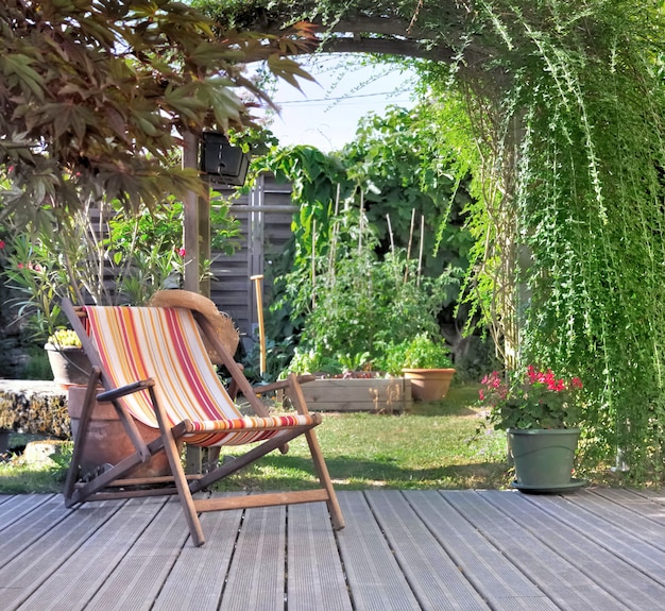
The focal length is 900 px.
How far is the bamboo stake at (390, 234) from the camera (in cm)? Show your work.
Edges: (388, 213), (393, 255)
Real span ≈ 34.6 cm
Span in pixels = sqrt((393 - 388)^2 + (255 - 213)^2) = 42 px
Distance = focal length * real span / span in pixels = 900 * 34.6 / 42 = 741.4 cm
